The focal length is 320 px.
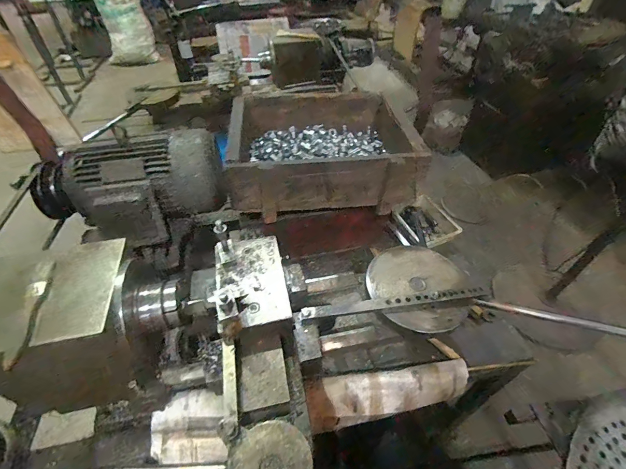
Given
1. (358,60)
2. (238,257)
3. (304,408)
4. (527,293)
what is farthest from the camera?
(527,293)

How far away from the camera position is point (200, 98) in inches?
51.36

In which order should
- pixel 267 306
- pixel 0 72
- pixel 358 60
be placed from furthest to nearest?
1. pixel 358 60
2. pixel 0 72
3. pixel 267 306

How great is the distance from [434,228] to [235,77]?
0.979 metres

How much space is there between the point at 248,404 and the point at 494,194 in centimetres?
199.8

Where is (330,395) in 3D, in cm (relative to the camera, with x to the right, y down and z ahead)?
(3.2, 29.7, 59.7)

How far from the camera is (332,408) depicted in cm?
59.6

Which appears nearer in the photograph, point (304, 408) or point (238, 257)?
point (304, 408)

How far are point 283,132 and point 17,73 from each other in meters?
0.582

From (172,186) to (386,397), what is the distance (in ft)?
1.975

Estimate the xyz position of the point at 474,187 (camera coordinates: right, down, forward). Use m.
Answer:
(1.041, -0.305, 2.085)

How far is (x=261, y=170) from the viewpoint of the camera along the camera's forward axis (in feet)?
2.005

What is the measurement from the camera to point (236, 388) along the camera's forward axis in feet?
1.489

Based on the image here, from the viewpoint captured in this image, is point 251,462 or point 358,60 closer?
point 251,462

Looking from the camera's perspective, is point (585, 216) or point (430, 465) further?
point (585, 216)

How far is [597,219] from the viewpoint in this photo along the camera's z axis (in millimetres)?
1636

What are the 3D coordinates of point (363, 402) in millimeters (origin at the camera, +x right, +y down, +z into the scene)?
(92, 310, 596)

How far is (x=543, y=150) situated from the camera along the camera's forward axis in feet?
5.408

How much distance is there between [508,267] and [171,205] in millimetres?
1978

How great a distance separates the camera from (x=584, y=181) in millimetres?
1574

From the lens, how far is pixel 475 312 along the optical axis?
0.719m

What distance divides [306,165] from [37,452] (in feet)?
2.244

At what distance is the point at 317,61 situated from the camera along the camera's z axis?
1275 millimetres
